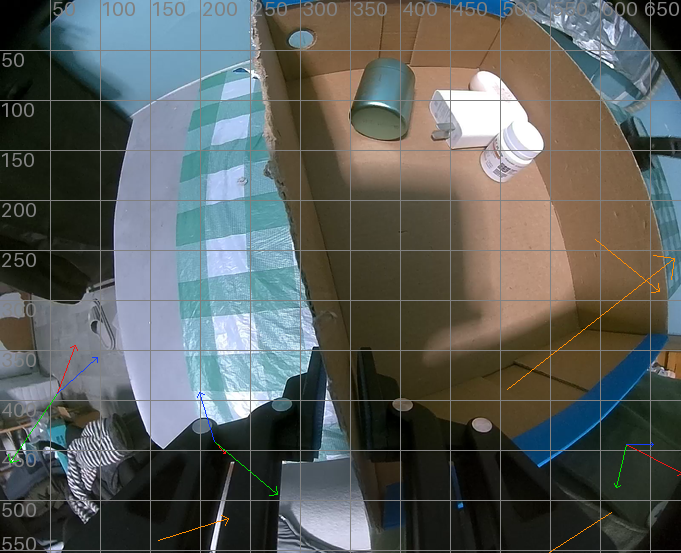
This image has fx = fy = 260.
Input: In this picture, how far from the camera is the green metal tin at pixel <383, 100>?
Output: 14.3 cm from the camera.
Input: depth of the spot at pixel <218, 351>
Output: I'd estimate 18.1 cm.
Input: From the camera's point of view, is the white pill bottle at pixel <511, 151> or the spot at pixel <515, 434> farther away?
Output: The white pill bottle at pixel <511, 151> sits farther back.
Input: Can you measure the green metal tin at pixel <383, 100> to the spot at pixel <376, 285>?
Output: Close to 13.0 cm.
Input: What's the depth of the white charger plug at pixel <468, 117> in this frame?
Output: 15.4 cm or so.
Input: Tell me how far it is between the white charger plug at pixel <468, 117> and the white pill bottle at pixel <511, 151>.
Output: Just about 4.5 cm.
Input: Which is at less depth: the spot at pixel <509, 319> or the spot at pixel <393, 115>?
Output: Pretty sure it's the spot at pixel <393, 115>.
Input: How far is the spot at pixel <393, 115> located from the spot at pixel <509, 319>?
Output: Looks like 17.6 cm.
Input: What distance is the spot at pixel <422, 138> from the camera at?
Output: Roughly 18.3 cm from the viewpoint.
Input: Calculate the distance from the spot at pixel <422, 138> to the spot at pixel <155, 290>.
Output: Roughly 25.9 cm.
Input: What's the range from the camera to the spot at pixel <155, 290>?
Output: It's 18.5 cm away.
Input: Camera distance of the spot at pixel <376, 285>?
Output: Roughly 17.8 cm from the viewpoint.
